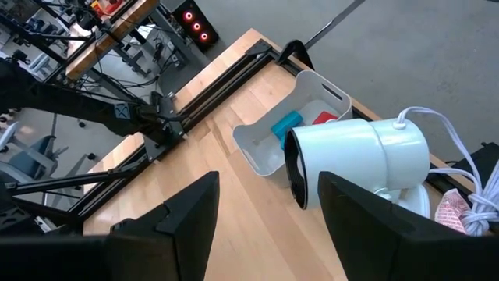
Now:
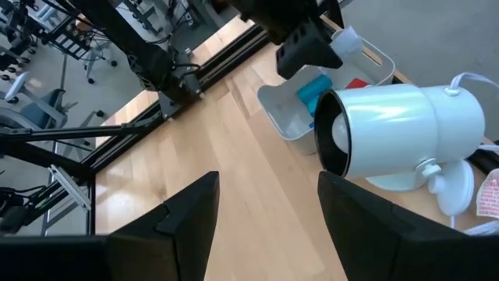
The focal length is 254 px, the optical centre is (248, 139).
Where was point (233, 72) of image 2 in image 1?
[213, 112]
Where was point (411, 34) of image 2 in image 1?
[383, 61]
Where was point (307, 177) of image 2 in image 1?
[285, 209]
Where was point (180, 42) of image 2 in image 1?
[167, 83]
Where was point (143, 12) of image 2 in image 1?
[131, 56]
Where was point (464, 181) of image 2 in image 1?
[420, 205]
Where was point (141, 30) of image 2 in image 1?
[130, 73]
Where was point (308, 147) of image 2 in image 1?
[283, 181]
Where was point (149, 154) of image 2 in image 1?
[136, 198]
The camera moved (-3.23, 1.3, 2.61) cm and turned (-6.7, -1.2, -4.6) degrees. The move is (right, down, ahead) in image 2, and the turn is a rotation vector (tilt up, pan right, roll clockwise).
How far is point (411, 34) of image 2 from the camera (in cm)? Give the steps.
Match in image 1: (383, 61)
Lens distortion: small
With the camera's turn undone = (383, 61) rotated by (6.7, 1.2, 4.6) degrees = (403, 38)
Parallax in x = 403 - 411 = -8 px, too small to triangulate
Estimated depth: about 141.7 cm
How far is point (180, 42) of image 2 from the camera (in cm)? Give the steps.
Match in image 1: (167, 83)
Lens distortion: small
With the camera's turn undone = (167, 83) rotated by (6.7, 1.2, 4.6) degrees = (176, 45)
Parallax in x = 176 - 180 = -4 px, too small to triangulate
Estimated depth: about 204.2 cm
